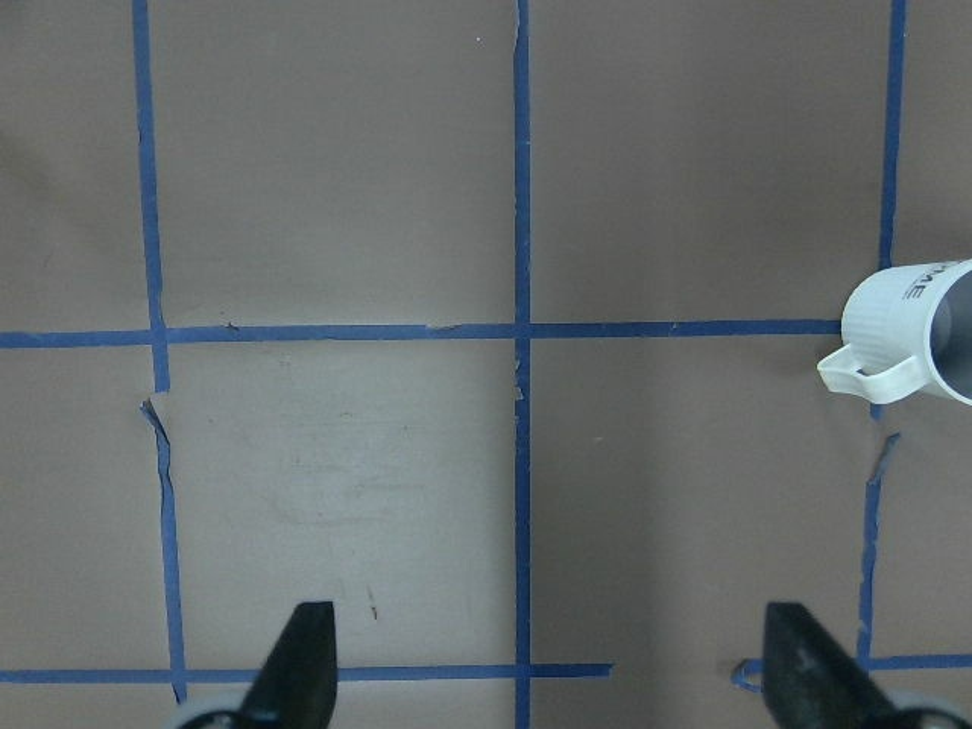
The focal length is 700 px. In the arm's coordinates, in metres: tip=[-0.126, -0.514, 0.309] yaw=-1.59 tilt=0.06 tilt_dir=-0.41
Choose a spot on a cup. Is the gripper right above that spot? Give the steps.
Cup: pixel (918, 334)
Where the gripper would land: (502, 423)
Gap right in the image ≈ 0.225 m
Gap up in the image ≈ 0.055 m
Image right, in the arm's axes = (cos(yaw), sin(yaw)) = (cos(-1.59), sin(-1.59)) = (-0.019, -1.000)
Image up, in the arm's axes = (-sin(yaw), cos(yaw)) = (1.000, -0.019)
Move = gap right · image right + gap up · image up = 0.225 · (-0.019, -1.000) + 0.055 · (1.000, -0.019) = (0.051, -0.226) m
Target = tip + move = (-0.126, -0.514) + (0.051, -0.226) = (-0.075, -0.740) m
Length of the move = √(0.051² + (-0.226)²) = 0.232 m
Lined up (within 0.02 m)? 0.232 ≥ 0.02, so no
